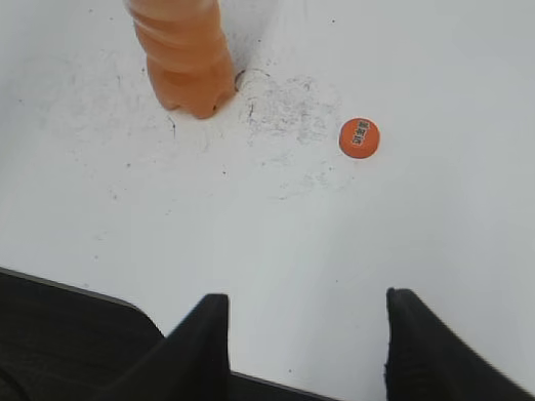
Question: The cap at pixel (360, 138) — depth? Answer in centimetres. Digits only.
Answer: 35.7

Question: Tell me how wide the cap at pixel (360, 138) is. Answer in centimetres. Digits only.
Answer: 2.9

